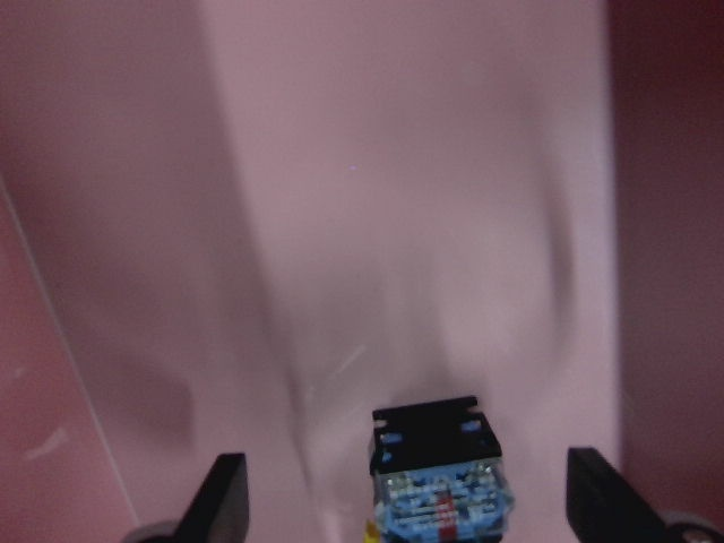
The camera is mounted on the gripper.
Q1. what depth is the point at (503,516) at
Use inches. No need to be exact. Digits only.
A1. 4

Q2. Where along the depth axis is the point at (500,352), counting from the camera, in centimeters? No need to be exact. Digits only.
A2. 16

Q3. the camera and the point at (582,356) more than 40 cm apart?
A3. No.

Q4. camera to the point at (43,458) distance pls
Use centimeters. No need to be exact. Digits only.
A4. 14

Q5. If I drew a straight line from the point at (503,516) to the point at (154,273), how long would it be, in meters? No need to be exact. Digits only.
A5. 0.11

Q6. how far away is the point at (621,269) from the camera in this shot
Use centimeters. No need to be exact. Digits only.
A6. 15

